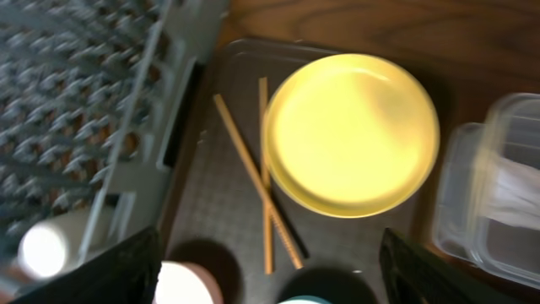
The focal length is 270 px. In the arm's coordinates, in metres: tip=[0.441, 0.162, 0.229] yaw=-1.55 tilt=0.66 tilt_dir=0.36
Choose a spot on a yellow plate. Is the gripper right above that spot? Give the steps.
Yellow plate: at (351, 126)
Spot straight below the gripper: (318, 217)
Error right in the image ≈ 0.041 m
Error up in the image ≈ 0.106 m
Image right, in the arm's axes = (cos(yaw), sin(yaw)) = (cos(-1.55), sin(-1.55)) = (0.021, -1.000)
Image up, in the arm's axes = (-sin(yaw), cos(yaw)) = (1.000, 0.021)
Move = error right * image right + error up * image up = 0.041 * (0.021, -1.000) + 0.106 * (1.000, 0.021) = (0.107, -0.039) m
New position = tip + move = (0.441, 0.162) + (0.107, -0.039) = (0.548, 0.123) m
Distance to move = sqrt(0.107^2 + (-0.039)^2) = 0.114 m
Lined up (within 0.02 m)? 0.114 >= 0.02, so no
